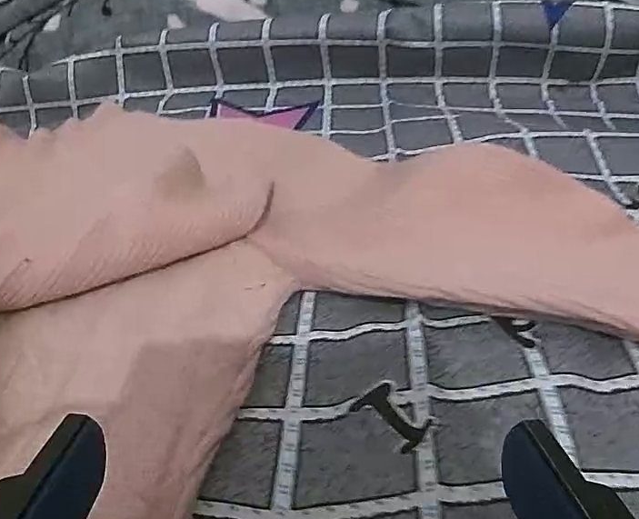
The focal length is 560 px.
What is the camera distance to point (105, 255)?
231mm

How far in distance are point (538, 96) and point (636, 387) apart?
295mm

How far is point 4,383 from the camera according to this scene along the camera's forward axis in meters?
0.184

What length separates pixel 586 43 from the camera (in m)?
0.357

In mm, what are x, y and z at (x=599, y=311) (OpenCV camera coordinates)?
(104, 19, 189)

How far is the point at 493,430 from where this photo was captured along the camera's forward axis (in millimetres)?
156

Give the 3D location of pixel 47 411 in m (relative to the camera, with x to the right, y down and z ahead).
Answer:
(-0.094, 0.052, 0.172)

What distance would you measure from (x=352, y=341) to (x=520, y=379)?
0.062 m

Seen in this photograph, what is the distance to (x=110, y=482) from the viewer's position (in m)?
0.146

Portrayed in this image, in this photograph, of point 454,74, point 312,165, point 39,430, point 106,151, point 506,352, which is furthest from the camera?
point 454,74

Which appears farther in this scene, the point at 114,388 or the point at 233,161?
the point at 233,161

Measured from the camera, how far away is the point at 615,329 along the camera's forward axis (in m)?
0.186

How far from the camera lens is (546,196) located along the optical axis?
0.239 metres

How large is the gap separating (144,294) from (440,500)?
0.146 metres

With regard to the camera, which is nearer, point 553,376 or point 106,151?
point 553,376

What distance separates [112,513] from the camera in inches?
5.38

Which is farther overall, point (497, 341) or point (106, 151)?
point (106, 151)

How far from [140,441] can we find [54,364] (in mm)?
59

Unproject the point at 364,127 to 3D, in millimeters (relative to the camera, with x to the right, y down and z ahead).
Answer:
(30, -88, 367)

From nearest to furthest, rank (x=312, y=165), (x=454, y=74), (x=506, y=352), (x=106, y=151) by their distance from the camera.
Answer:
(x=506, y=352) < (x=312, y=165) < (x=106, y=151) < (x=454, y=74)

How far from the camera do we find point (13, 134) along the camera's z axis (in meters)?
0.415

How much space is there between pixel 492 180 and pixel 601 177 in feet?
0.315

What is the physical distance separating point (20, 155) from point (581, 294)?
1.216 feet
